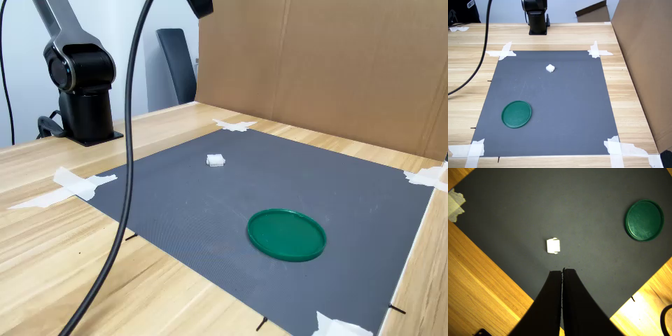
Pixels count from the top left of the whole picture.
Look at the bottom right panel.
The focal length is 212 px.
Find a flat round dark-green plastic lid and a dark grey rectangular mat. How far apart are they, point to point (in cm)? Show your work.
Flat round dark-green plastic lid: pixel (644, 220), depth ≈ 38.1 cm
Dark grey rectangular mat: pixel (580, 231), depth ≈ 37.6 cm
Gap in the image plane ≈ 11.5 cm
Depth gap = 38.1 - 37.6 = 0.5 cm
Distance = √(gap in the image plane² + depth gap²) = √(11.5² + 0.5²) = 11.5 cm
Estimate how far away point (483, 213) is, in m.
0.34
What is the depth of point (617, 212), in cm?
38.4
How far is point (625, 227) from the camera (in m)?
0.39
